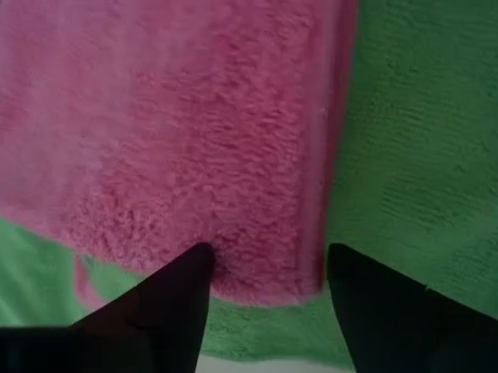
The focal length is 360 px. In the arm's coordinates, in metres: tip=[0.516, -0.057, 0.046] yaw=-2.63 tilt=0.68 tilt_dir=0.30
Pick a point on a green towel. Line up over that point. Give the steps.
Green towel: at (438, 164)
Where the gripper would land: (278, 261)
Error right in the image: about 0.036 m
Error up in the image: about 0.030 m
Image right, in the arm's axes = (cos(yaw), sin(yaw)) = (cos(-2.63), sin(-2.63)) = (-0.872, -0.490)
Image up, in the arm's axes = (-sin(yaw), cos(yaw)) = (0.490, -0.872)
Move = error right * image right + error up * image up = 0.036 * (-0.872, -0.490) + 0.030 * (0.490, -0.872) = (-0.017, -0.044) m
Target = tip + move = (0.516, -0.057) + (-0.017, -0.044) = (0.499, -0.101) m
Length of the move = sqrt((-0.017)^2 + (-0.044)^2) = 0.047 m
Lined up already (within 0.02 m)? 0.047 >= 0.02, so no
